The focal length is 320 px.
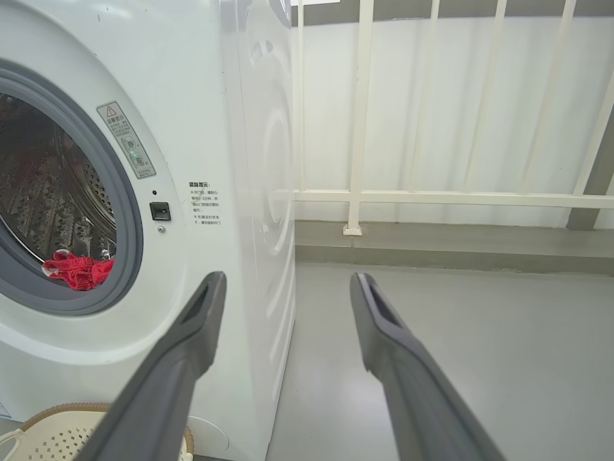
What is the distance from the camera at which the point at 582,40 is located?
3.477 ft

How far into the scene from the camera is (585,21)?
1040mm

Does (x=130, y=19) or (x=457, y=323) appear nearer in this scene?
(x=130, y=19)

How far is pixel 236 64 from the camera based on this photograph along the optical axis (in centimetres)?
29.3

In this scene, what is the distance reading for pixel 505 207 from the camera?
1.327 meters

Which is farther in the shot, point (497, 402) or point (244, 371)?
point (497, 402)

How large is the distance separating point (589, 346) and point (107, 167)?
3.593 feet

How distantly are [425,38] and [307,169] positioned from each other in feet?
1.931

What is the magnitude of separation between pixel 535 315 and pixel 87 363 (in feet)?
3.595

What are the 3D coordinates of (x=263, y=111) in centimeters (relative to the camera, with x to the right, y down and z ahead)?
(-5.6, -15.2, 40.7)

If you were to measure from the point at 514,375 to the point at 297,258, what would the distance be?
28.98 inches

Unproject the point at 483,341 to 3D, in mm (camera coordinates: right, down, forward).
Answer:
(451, 284, 817)

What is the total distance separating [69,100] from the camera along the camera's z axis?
30.6 cm

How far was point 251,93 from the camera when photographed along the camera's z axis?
0.343m

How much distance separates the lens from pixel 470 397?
64.0 centimetres

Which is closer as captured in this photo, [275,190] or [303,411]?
[275,190]

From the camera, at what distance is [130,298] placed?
39.6 cm

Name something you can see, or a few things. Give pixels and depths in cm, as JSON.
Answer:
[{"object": "dark grey post", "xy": [613, 115], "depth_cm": 109.8}, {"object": "cream-white railing", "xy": [483, 200], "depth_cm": 121.9}, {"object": "plain white wall", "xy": [444, 96], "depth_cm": 116.7}]
